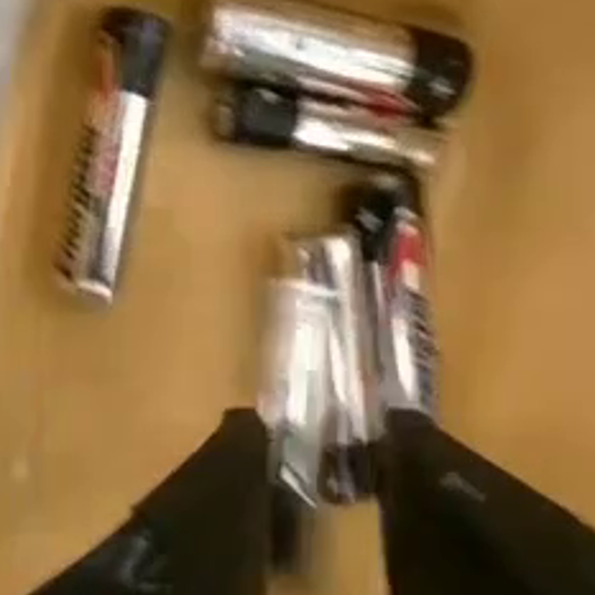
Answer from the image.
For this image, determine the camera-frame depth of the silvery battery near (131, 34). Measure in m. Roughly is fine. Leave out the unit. 0.13
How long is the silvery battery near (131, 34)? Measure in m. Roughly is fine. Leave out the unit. 0.05
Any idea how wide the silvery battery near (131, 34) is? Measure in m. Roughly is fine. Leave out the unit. 0.01
